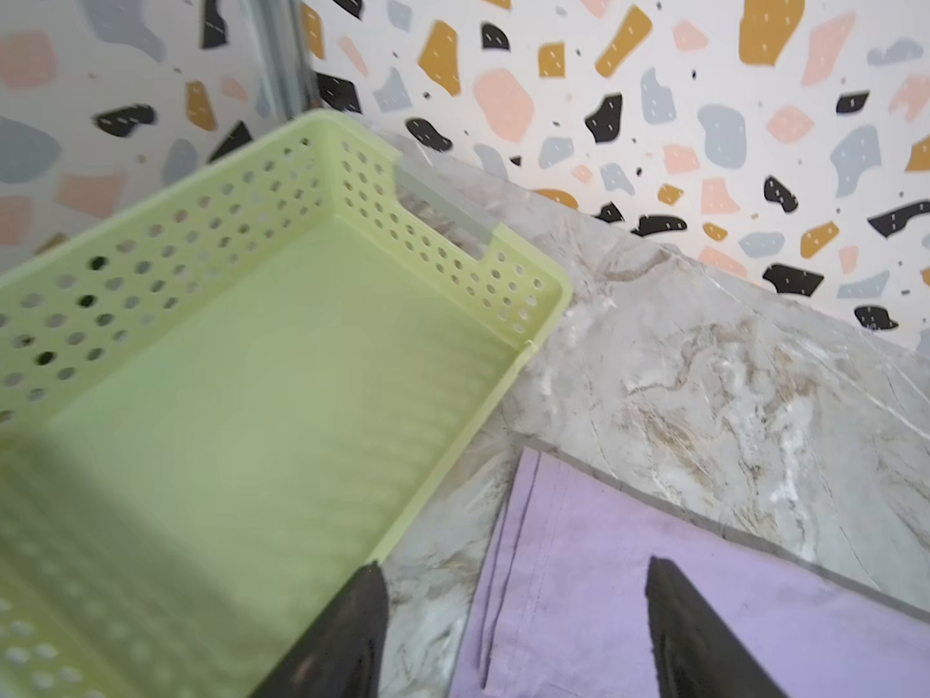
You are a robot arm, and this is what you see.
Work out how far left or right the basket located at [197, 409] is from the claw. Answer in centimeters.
left 19.2 cm

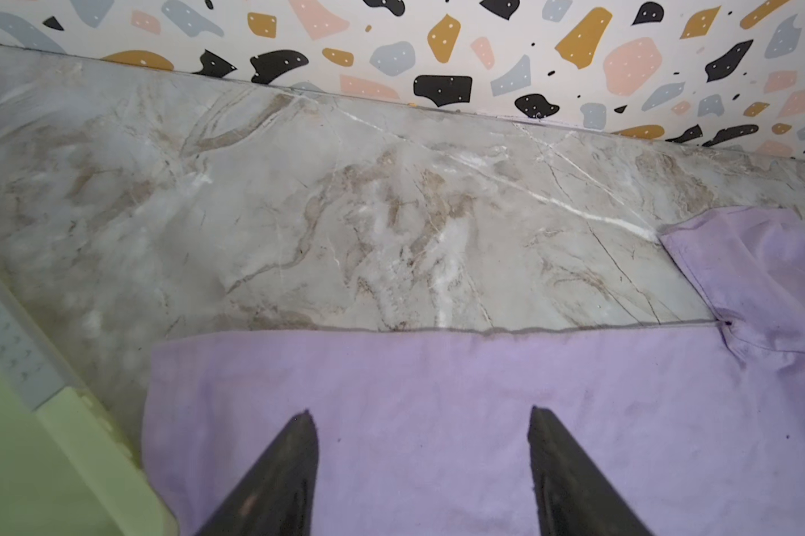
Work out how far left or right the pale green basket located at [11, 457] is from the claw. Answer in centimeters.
left 19.4 cm

